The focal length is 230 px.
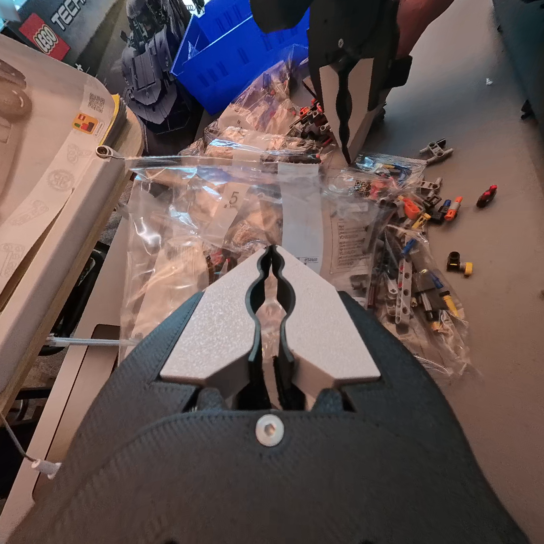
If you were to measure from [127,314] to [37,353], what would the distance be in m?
0.219

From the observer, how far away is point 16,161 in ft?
0.607

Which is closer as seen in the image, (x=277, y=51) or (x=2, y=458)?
(x=277, y=51)

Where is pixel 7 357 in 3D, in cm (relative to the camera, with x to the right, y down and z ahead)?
(-18.6, 6.0, 16.0)

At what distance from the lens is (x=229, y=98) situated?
47.8cm

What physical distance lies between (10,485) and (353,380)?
208.9cm

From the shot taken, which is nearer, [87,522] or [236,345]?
[87,522]

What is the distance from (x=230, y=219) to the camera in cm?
31.6

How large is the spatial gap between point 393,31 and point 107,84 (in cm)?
41.0

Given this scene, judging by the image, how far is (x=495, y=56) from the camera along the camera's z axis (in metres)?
0.259

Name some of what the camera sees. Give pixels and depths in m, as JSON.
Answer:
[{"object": "blue bin", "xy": [235, 59], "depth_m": 0.407}, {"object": "grey table", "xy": [486, 295], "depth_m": 0.187}, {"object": "instruction booklet", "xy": [44, 176], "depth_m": 0.189}]

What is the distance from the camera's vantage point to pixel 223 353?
0.230 ft

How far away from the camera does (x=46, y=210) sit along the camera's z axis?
0.183 meters

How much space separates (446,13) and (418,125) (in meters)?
0.197

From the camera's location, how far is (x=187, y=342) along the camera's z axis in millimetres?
73

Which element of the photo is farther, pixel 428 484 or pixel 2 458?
pixel 2 458

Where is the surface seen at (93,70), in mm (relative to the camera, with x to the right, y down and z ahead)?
(-268, -302, 342)

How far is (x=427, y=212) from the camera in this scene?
22.5 cm
